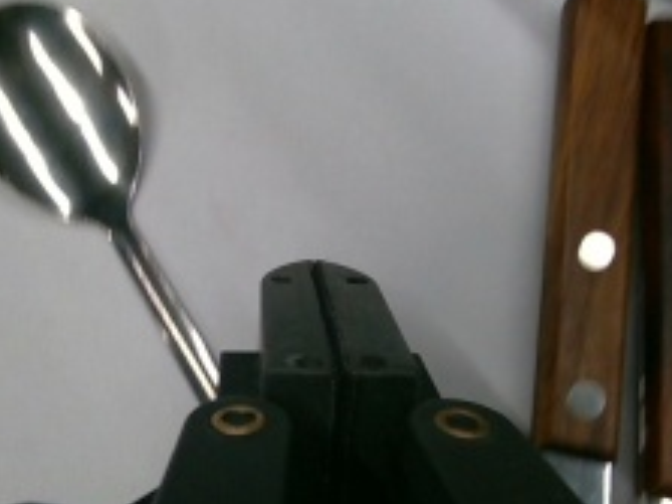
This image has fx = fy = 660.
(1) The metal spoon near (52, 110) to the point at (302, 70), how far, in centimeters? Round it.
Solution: Approximately 6 centimeters.
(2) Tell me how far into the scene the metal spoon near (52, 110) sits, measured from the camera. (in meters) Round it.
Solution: I'd say 0.13 meters.
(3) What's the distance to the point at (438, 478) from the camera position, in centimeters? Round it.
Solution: The depth is 6 centimeters.
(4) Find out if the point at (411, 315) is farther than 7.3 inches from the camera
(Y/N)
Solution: N.
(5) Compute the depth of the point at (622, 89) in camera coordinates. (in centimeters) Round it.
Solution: Approximately 14 centimeters.
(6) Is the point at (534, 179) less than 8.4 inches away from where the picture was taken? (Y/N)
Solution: Y.
